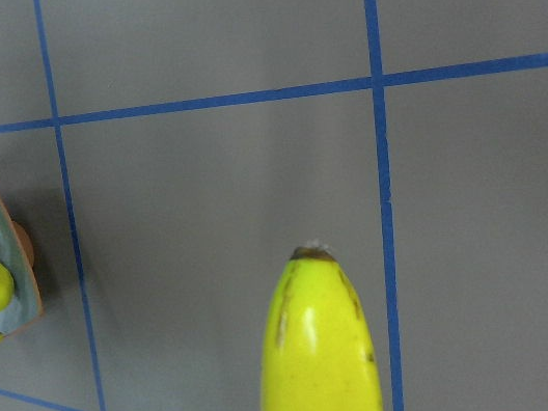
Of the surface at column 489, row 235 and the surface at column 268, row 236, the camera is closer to the surface at column 489, row 235.
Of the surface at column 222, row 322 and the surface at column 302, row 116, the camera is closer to the surface at column 302, row 116.
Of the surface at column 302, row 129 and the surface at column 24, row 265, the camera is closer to the surface at column 302, row 129.
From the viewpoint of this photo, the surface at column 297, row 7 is 17 inches away.
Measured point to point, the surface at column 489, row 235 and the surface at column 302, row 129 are 7 inches apart.
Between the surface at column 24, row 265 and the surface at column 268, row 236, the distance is 13 inches.
